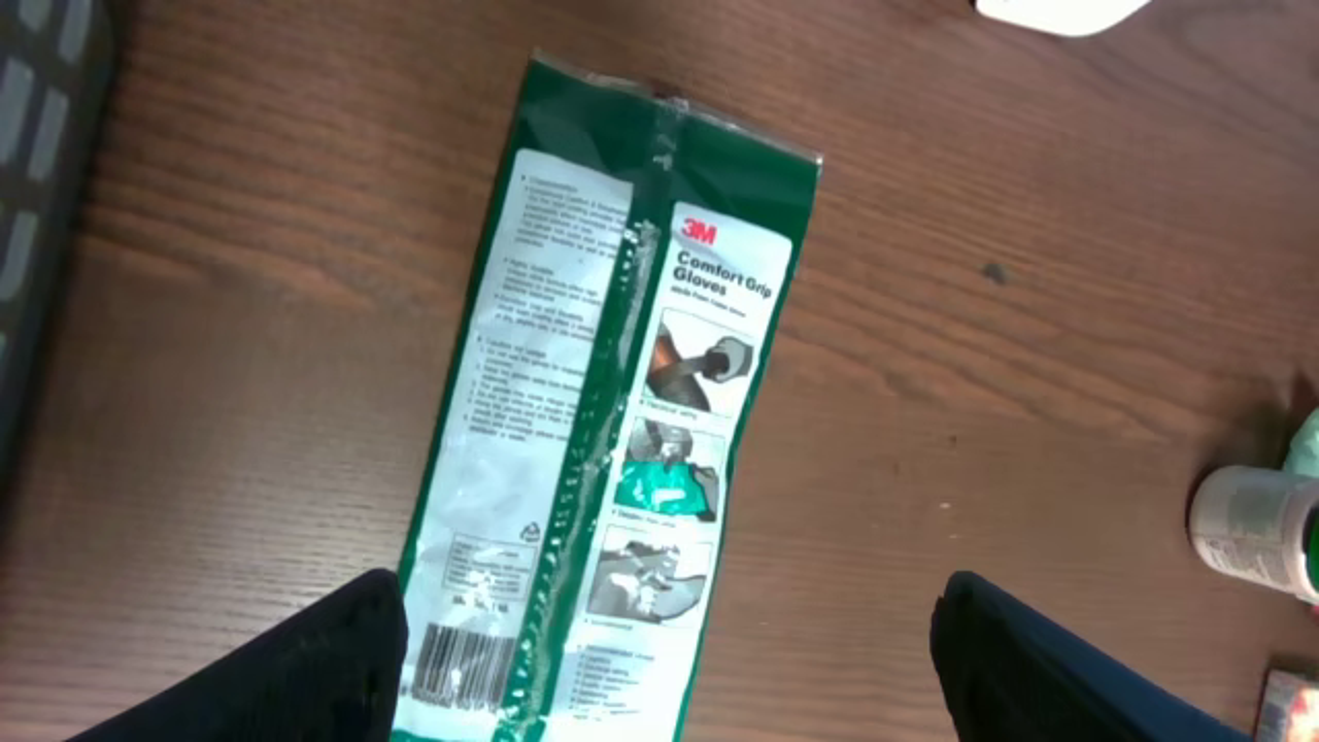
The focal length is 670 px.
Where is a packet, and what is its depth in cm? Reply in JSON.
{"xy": [652, 203], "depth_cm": 28.6}
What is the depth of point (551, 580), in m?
0.277
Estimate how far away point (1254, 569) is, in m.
0.375
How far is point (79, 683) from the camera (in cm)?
24.1
